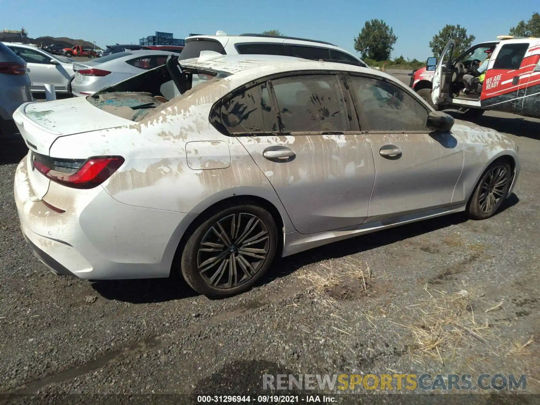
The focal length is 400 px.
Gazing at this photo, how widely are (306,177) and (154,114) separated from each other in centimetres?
111

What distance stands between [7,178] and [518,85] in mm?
9446

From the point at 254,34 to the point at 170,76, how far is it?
14.8ft

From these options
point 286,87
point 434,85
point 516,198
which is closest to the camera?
point 286,87

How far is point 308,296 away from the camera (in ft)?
9.58

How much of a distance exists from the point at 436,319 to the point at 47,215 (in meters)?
2.57

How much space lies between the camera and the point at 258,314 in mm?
2715

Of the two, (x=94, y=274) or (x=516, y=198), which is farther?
(x=516, y=198)

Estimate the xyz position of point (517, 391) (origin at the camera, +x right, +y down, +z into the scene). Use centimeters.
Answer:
(135, 103, 221)

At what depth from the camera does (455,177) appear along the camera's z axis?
386cm

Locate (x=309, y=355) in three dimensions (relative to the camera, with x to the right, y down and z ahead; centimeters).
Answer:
(23, 90, 237)

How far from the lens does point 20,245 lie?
344 cm

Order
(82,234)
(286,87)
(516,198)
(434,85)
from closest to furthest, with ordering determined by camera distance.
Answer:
1. (82,234)
2. (286,87)
3. (516,198)
4. (434,85)

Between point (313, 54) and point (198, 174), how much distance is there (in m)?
6.22

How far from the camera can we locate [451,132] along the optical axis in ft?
12.4

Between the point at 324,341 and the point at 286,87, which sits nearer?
the point at 324,341

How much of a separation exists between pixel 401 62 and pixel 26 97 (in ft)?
188

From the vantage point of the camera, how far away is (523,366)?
2357 millimetres

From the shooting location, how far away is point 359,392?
2.16 meters

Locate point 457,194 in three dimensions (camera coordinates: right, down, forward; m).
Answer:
(1.86, -0.08, 4.00)

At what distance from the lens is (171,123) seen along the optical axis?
249 cm

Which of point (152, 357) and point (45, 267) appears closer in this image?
point (152, 357)

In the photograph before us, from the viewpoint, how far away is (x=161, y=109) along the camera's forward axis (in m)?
2.56
